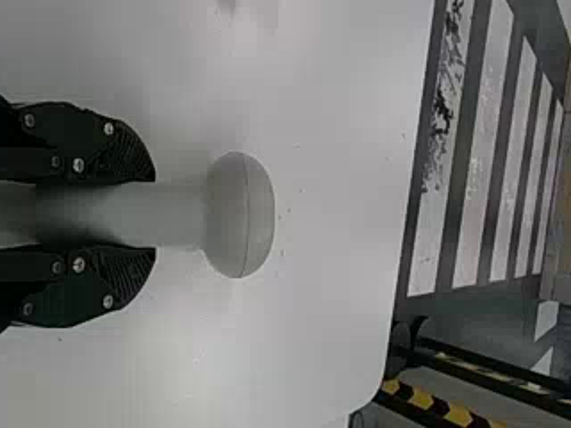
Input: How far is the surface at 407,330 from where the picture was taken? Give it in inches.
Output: 88.5 inches.
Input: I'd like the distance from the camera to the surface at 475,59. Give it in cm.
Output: 268.6 centimetres.
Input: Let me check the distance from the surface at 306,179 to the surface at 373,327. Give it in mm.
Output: 220 millimetres.
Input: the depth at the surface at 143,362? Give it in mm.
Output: 245 millimetres.
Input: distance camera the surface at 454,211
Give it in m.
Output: 2.698 metres.
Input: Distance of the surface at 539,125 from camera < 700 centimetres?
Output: Yes.
